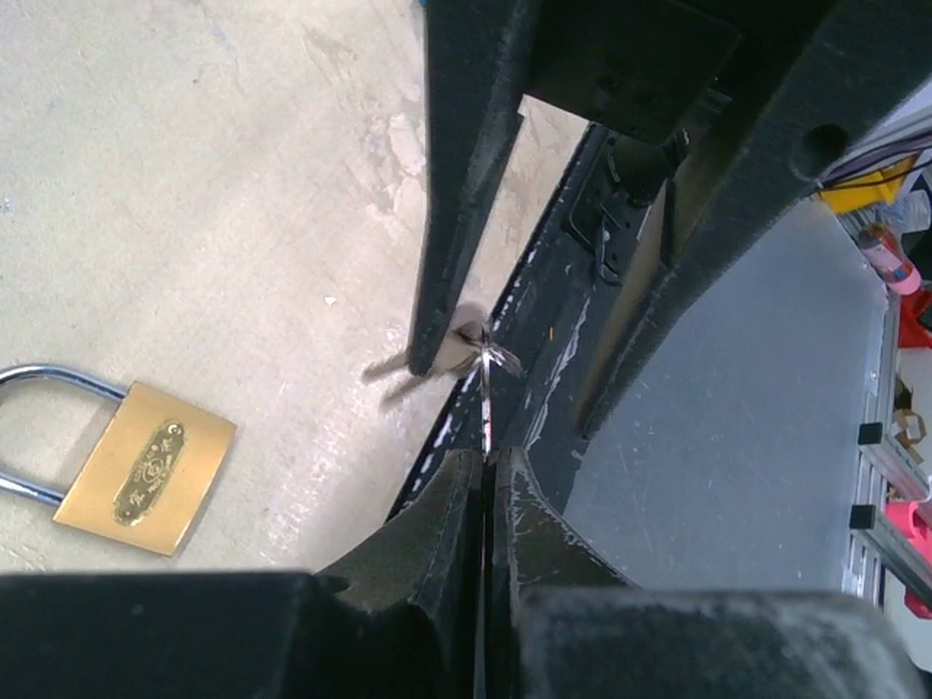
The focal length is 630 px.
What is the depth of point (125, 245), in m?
0.306
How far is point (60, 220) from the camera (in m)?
0.290
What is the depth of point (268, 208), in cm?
35.6
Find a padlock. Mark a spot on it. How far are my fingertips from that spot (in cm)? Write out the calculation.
Where the fingertips would meet: pixel (490, 461), depth ≈ 14.8 cm
Padlock: pixel (134, 495), depth ≈ 27.3 cm
Forward = object depth - fingertip depth = 27.3 - 14.8 = 12.5 cm
Right of the fingertips ≈ -16.4 cm
Down from the fingertips ≈ 3.7 cm
Total distance = sqrt(forward^2 + right^2 + down^2) = sqrt(12.5^2 + (-16.4)^2 + 3.7^2) = 20.9 cm
